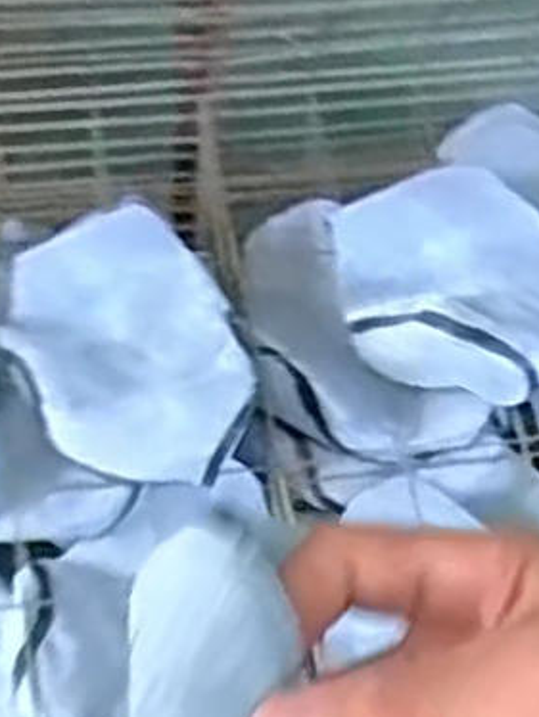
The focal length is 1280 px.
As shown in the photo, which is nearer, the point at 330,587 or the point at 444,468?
the point at 330,587

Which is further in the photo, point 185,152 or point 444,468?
point 185,152

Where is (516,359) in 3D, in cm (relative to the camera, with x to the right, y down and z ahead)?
(19.1, 0.2, 100.4)

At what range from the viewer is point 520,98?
133.4 cm

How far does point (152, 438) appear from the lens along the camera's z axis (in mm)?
963

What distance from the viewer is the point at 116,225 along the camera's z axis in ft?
3.648

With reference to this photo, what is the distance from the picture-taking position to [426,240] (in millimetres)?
1121

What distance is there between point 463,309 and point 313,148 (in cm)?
31.5

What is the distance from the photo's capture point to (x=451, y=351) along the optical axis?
1014 mm

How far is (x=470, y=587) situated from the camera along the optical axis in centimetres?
29.7

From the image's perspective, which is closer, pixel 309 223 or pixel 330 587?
pixel 330 587

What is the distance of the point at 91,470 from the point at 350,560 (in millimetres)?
700

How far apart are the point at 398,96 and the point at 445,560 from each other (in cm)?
102.4

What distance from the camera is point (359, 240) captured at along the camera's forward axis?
111.4 centimetres

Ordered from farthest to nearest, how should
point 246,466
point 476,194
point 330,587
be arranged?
point 476,194, point 246,466, point 330,587

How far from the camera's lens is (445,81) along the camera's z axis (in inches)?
50.14

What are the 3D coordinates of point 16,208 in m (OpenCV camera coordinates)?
(-0.253, -0.148, 1.312)

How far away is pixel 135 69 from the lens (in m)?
1.236

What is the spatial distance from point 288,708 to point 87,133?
106.8 cm

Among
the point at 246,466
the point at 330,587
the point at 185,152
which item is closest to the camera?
the point at 330,587

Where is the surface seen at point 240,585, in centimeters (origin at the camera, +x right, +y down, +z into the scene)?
(-0.6, 5.1, 28.7)

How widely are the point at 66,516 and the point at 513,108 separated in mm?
632

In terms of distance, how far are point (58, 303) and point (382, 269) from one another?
0.895 feet
